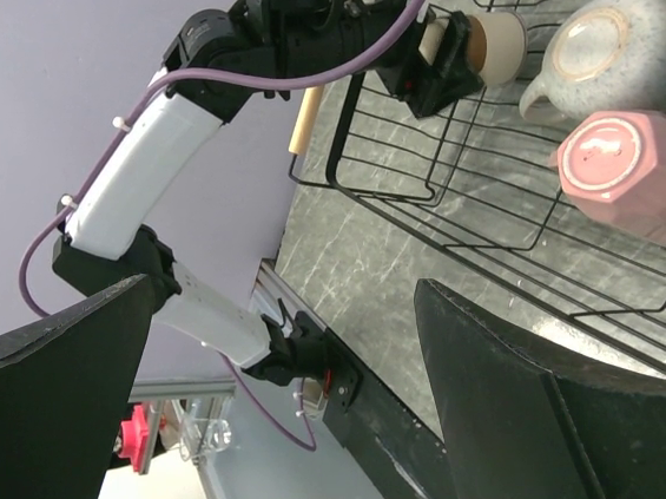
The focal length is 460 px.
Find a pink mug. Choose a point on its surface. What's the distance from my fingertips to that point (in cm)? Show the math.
Where the fingertips would meet: pixel (281, 287), depth ≈ 14.9 cm
Pink mug: pixel (612, 157), depth ≈ 28.5 cm
Ahead = object depth - fingertip depth = 28.5 - 14.9 = 13.6 cm
Right of the fingertips ≈ 20.1 cm
Down from the fingertips ≈ -6.3 cm
Straight-line distance = sqrt(ahead^2 + right^2 + down^2) = sqrt(13.6^2 + 20.1^2 + (-6.3)^2) = 25.1 cm
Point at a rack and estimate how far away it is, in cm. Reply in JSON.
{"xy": [462, 178], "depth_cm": 55.5}
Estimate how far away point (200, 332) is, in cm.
57.4
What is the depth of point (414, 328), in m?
0.59
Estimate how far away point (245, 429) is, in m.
0.96
